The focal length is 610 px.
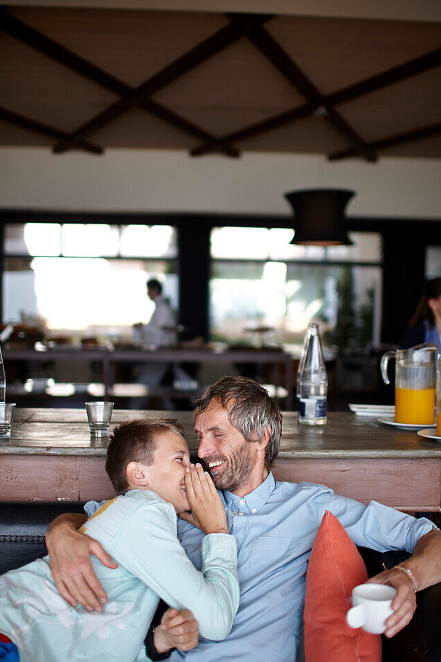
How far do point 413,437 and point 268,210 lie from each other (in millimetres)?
5902

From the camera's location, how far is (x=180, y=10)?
12.4ft

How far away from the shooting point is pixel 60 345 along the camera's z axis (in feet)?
21.7

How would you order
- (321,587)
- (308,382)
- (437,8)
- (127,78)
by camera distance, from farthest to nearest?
(127,78) → (437,8) → (308,382) → (321,587)

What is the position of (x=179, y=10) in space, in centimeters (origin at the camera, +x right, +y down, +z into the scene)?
(-24, -189, 362)

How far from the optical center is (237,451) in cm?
155

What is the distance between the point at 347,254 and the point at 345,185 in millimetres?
1592

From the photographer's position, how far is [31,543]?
1590 mm

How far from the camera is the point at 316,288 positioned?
892 centimetres

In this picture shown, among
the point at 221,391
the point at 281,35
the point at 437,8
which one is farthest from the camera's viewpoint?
the point at 281,35

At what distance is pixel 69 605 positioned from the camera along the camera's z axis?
1273 mm

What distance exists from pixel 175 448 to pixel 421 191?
7114mm

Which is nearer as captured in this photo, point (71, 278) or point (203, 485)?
point (203, 485)

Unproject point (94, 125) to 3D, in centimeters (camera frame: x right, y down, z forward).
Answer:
(-124, -202, 600)

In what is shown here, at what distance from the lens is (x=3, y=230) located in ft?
28.0

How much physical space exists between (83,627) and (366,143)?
21.1ft

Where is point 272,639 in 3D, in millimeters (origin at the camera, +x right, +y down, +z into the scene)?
(117, 700, 1379)

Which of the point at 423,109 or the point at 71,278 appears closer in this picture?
the point at 423,109

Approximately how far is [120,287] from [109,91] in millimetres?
3725

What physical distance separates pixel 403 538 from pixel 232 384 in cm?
56

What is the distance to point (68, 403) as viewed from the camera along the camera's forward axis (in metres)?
4.49

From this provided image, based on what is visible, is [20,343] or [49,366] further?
[49,366]

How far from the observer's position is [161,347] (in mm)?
5920
